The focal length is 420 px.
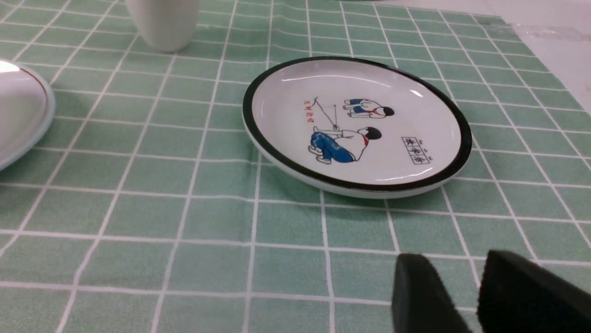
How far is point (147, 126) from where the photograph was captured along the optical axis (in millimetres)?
348

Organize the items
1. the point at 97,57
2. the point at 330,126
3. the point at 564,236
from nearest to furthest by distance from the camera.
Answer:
the point at 564,236, the point at 330,126, the point at 97,57

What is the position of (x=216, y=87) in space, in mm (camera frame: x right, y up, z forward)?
(-84, 84, 404)

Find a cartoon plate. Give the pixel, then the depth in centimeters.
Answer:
(355, 125), 37.3 centimeters

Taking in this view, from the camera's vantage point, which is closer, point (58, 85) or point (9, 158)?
point (9, 158)

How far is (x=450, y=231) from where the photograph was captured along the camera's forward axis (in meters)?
0.301

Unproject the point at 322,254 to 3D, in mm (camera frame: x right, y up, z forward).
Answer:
(12, -52, 273)

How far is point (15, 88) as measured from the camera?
342 mm

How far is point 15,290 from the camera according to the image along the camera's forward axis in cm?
23.1

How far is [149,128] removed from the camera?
0.348 m

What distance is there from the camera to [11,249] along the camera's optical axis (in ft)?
0.819

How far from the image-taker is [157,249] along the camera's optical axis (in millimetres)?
261

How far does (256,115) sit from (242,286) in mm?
148

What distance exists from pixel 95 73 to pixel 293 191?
234 millimetres

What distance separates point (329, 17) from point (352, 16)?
0.032 meters

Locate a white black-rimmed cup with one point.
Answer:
(161, 23)

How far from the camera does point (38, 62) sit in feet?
1.312

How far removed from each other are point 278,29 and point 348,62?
0.435 ft

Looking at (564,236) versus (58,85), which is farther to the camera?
(58,85)
